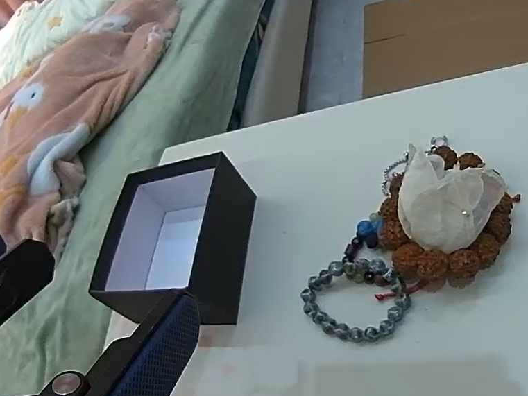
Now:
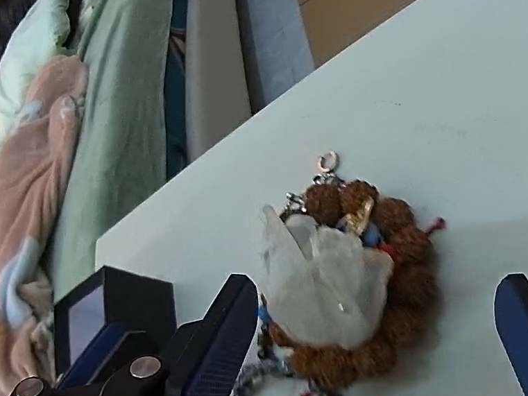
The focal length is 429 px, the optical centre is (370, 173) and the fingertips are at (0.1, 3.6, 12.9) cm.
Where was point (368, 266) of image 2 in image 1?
[487, 193]
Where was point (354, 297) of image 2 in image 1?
[472, 210]
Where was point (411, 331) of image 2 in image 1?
[494, 252]
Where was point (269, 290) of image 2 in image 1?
[402, 197]
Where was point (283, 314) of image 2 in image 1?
[409, 215]
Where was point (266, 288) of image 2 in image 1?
[403, 193]
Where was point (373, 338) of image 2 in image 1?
[471, 246]
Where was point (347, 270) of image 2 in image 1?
[474, 191]
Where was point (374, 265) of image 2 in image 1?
[491, 194]
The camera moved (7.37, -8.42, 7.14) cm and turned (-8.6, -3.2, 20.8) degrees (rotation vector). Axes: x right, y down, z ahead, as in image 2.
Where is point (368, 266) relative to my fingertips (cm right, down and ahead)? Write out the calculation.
Same point in image 1: (487, 193)
Lens distortion: small
Corrected for the turn = (487, 193) rotated by (8.6, 3.2, -20.8) degrees = (502, 81)
Parallax in y = 81 - 266 = -185 px
Pixels from centre = 81 - 173 = -92 px
Depth = (focal length · move down - pixels from centre · move ahead) / parallax = (429 · (-8.42) - (-92) · 7.14) / (-185) = (-3612.18 - (-656.88)) / (-185) = -2955.3 / (-185) = 16.0 cm
Right of the camera = (x - centre x) · depth / focal length = (368 - 370) · 16.0 / 429 = -0.1 cm
Down from the camera = (y - centre y) · depth / focal length = (266 - 173) · 16.0 / 429 = 3.5 cm
Offset = (right, down, depth) - fingertips = (-0.1, 3.5, 16.0) - (0.1, 3.6, 12.9) = (-0.2, -0.1, 3.1) cm
If I closed now, would that point be between the fingertips? no
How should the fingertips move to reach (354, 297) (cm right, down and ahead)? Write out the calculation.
Same point in image 1: (472, 210)
Lens distortion: small
Corrected for the turn = (472, 210) rotated by (8.6, 3.2, -20.8) degrees = (493, 103)
Parallax in y = 103 - 297 = -194 px
Pixels from centre = 103 - 173 = -70 px
Depth = (focal length · move down - pixels from centre · move ahead) / parallax = (429 · (-8.42) - (-70) · 7.14) / (-194) = (-3612.18 - (-499.8)) / (-194) = -3112.38 / (-194) = 16.0 cm
Right of the camera ≈ -0.6 cm
Down from the camera ≈ 4.8 cm
Offset = (right, down, depth) - fingertips = (-0.6, 4.8, 16.0) - (0.1, 3.6, 12.9) = (-0.7, 1.2, 3.1) cm
If I closed now, would that point be between the fingertips? no
